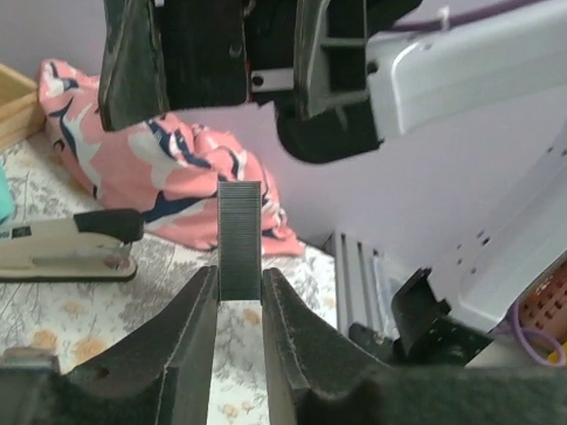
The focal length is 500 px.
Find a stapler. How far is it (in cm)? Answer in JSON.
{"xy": [75, 248], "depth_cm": 45.4}
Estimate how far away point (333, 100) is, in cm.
19.6
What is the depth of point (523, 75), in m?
0.324
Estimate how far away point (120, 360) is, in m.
0.079
